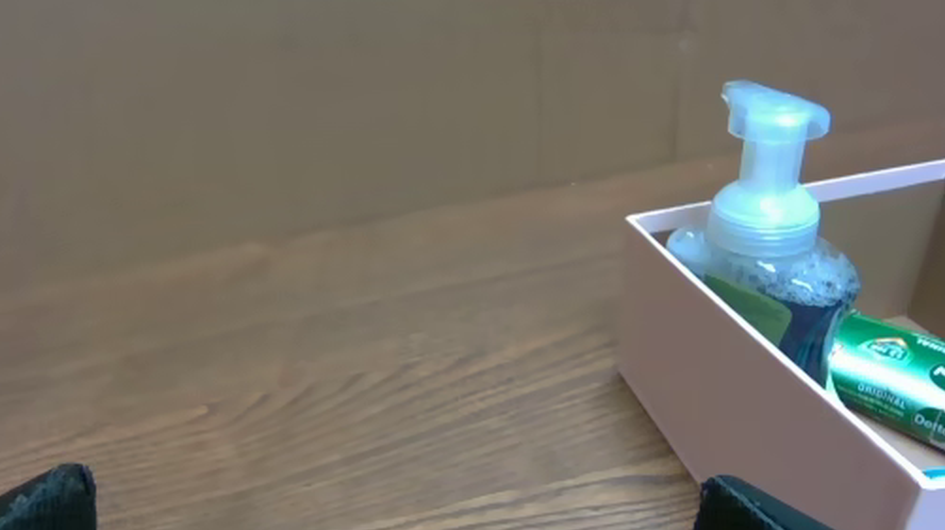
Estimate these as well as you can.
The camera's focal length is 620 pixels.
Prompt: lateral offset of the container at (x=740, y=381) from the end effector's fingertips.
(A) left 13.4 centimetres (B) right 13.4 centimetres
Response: B

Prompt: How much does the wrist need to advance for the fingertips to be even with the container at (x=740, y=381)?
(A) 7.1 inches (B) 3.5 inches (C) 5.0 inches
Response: C

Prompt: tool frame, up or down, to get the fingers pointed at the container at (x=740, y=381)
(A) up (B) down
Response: B

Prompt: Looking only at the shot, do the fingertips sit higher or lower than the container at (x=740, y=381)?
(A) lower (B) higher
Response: A

